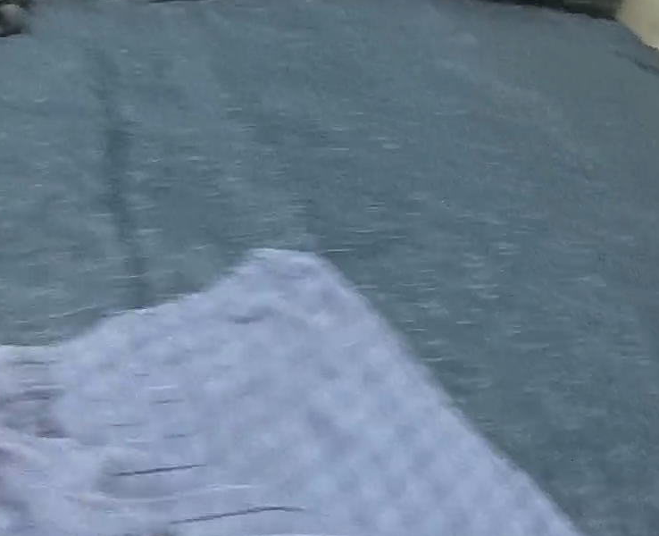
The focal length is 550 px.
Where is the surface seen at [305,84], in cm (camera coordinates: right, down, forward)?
(-2.1, -15.5, 44.3)

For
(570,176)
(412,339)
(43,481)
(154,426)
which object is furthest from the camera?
(570,176)

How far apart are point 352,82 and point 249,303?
0.276 m

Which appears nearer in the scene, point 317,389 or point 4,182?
point 317,389

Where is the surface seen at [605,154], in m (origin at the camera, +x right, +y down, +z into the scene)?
(0.263, -0.126, 0.488)

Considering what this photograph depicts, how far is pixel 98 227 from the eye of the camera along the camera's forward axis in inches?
11.07

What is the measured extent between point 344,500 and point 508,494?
74mm

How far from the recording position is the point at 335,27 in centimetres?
55.6

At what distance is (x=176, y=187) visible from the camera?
1.041 feet

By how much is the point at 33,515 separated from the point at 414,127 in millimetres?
370

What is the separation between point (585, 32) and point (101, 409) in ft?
2.780

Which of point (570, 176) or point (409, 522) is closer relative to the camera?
point (409, 522)

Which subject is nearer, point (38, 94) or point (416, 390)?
point (416, 390)

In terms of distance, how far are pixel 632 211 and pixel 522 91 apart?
0.189 m

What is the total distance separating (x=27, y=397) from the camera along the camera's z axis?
0.203 meters

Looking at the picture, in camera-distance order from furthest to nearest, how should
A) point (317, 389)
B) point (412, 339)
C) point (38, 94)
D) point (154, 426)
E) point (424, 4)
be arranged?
point (424, 4) → point (38, 94) → point (412, 339) → point (317, 389) → point (154, 426)

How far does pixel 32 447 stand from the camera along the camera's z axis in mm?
188

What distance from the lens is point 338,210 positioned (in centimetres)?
32.8

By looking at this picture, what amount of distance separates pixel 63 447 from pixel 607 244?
0.373m

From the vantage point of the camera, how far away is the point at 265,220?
0.308 m

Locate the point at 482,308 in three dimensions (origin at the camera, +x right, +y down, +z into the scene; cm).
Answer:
(8.4, 2.1, 29.5)

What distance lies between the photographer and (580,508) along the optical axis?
219mm

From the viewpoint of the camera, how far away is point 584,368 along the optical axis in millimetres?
281
